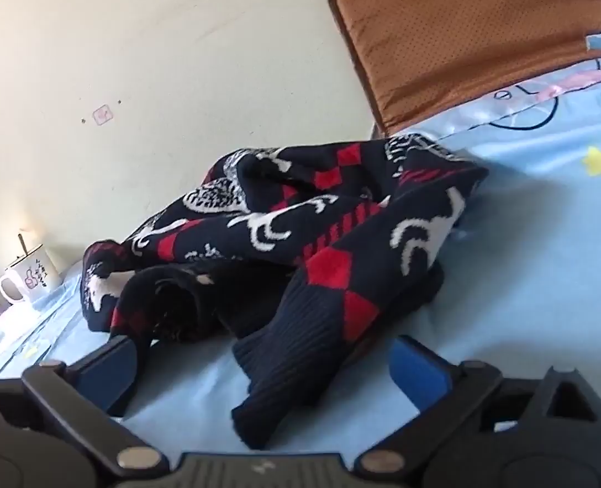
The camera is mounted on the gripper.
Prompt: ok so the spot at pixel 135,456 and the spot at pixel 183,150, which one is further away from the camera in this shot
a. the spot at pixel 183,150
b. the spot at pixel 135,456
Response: a. the spot at pixel 183,150

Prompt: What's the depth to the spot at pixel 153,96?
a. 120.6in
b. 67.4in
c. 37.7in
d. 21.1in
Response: d. 21.1in

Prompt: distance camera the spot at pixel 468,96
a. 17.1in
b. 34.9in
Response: a. 17.1in

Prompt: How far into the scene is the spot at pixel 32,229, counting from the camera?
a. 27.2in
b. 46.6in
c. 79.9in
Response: a. 27.2in

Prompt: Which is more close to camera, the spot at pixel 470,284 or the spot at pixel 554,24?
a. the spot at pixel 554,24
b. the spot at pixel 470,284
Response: b. the spot at pixel 470,284

